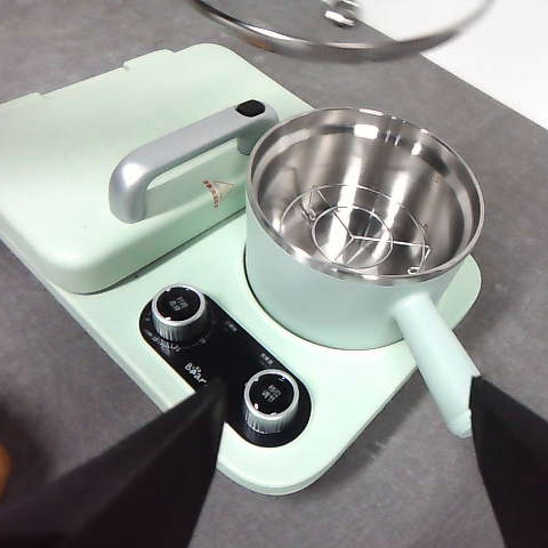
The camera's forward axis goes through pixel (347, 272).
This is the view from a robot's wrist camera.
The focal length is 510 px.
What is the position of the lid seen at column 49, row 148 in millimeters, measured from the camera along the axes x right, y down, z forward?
(-217, -90, 377)
